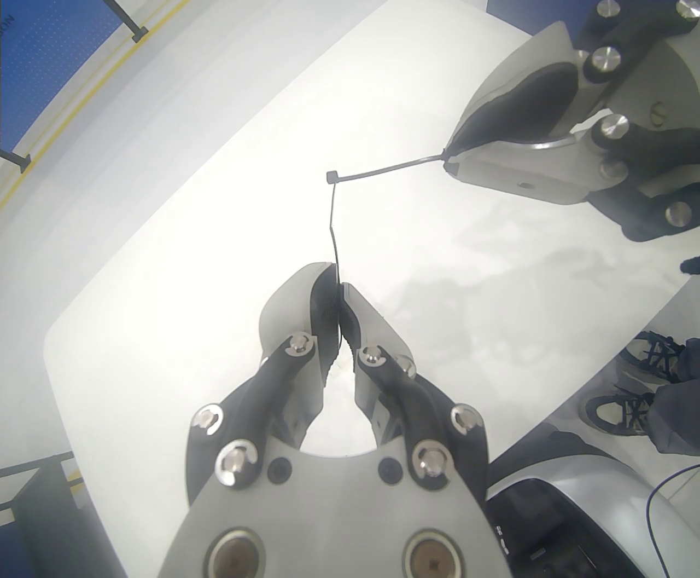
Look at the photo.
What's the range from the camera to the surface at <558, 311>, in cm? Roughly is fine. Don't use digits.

Twenty-eight centimetres

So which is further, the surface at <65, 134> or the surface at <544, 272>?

The surface at <65, 134>

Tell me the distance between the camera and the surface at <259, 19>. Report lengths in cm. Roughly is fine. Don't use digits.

One hundred fifty-four centimetres

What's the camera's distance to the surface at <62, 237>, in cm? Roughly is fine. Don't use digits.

One hundred sixty-four centimetres

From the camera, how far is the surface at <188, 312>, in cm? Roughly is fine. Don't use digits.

Forty-one centimetres

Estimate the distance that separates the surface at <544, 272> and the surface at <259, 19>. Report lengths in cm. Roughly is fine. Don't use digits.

Two hundred twenty-two centimetres

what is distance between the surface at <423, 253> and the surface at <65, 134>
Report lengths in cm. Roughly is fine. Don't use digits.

Three hundred two centimetres

